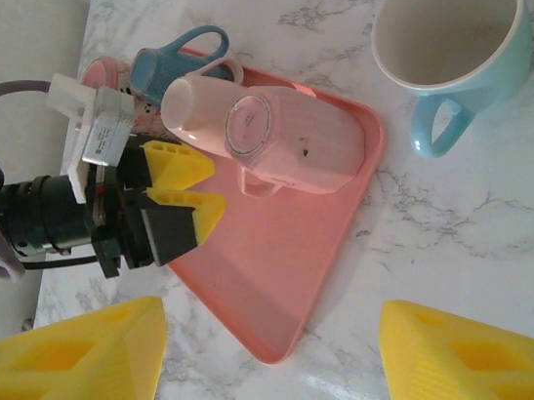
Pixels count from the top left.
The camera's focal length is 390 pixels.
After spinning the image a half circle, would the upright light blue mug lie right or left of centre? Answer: left
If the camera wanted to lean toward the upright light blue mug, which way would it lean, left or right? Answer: right
